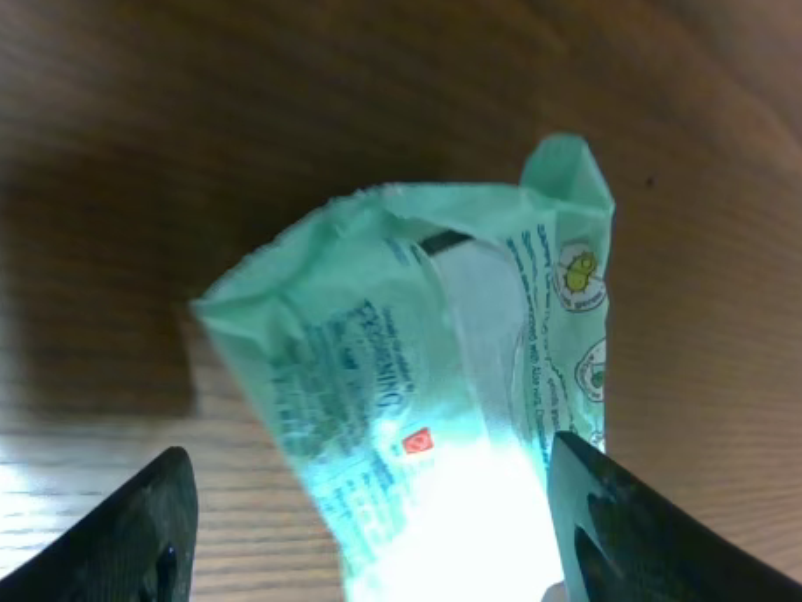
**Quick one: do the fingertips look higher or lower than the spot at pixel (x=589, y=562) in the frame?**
The fingertips are higher in the frame.

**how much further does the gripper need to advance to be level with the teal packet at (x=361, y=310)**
The teal packet at (x=361, y=310) is 0.008 metres ahead.

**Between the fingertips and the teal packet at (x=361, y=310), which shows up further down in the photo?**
In the photo, the fingertips appear further down.

